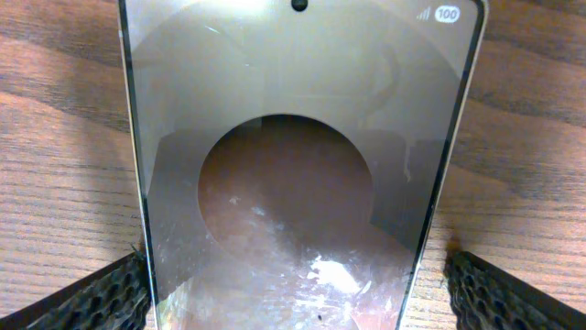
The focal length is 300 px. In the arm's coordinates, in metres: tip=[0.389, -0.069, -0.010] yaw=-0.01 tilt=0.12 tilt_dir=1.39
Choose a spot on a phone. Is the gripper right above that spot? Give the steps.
Phone: at (298, 94)
Spot straight below the gripper: (292, 270)
Offset right in the picture ~ 0.000 m
Offset up in the picture ~ 0.056 m
Picture right, in the arm's axes = (cos(yaw), sin(yaw)) = (cos(-0.01), sin(-0.01)) = (1.000, -0.010)
Picture up, in the arm's axes = (-sin(yaw), cos(yaw)) = (0.010, 1.000)
Move = offset right * picture right + offset up * picture up = 0.000 * (1.000, -0.010) + 0.056 * (0.010, 1.000) = (0.001, 0.056) m
Target = tip + move = (0.389, -0.069) + (0.001, 0.056) = (0.390, -0.013) m
Length of the move = sqrt(0.001**2 + 0.056**2) = 0.056 m
Lined up (within 0.02 m)? 0.056 >= 0.02, so no
